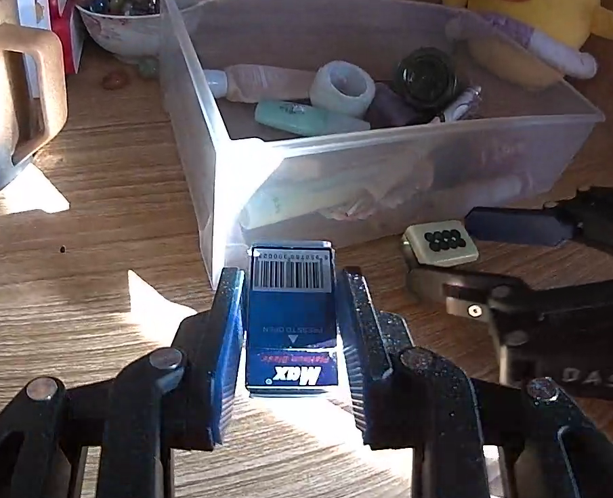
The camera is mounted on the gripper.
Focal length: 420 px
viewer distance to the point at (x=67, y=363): 14.2cm
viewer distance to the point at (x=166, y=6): 18.2cm
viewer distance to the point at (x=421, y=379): 7.9cm
